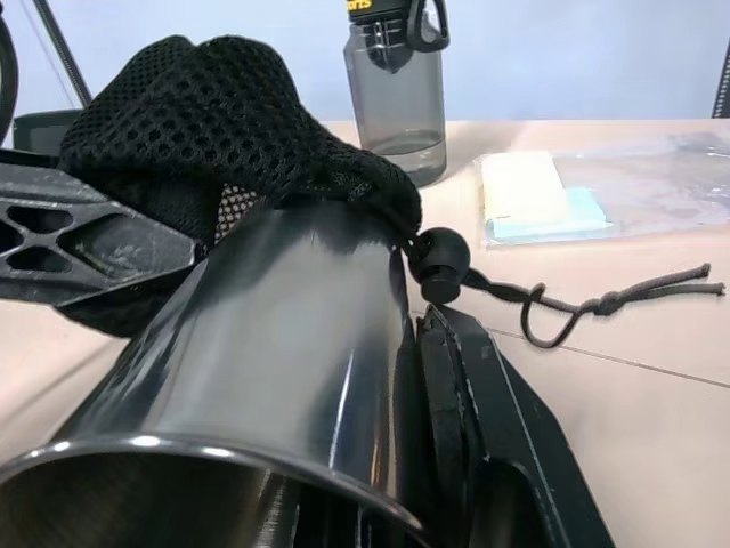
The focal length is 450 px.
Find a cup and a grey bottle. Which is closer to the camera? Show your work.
Cup: pixel (264, 377), depth ≈ 5.3 cm
Grey bottle: pixel (392, 93), depth ≈ 38.5 cm
Depths: 5.3 < 38.5
Closer: cup
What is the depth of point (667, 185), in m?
0.332
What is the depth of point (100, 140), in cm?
8.6
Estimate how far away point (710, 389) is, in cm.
18.7
